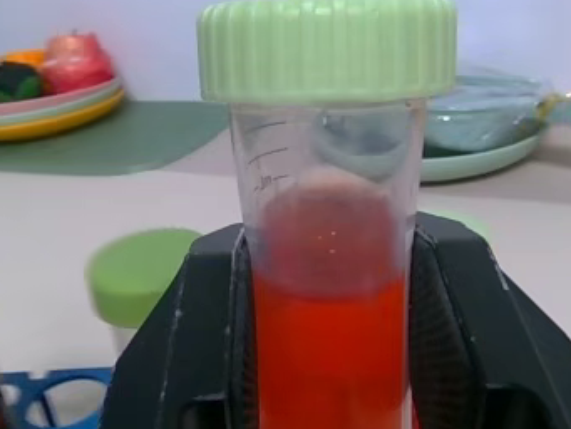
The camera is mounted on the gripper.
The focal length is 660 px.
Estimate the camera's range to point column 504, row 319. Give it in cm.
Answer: It's about 7.2 cm away.
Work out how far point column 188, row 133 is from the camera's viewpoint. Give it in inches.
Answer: The depth is 26.5 in.
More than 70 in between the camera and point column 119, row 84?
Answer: no
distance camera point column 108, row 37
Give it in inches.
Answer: About 30.1 in from the camera.
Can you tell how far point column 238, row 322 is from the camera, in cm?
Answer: 7.5 cm or so.
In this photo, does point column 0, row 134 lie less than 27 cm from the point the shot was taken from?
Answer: no
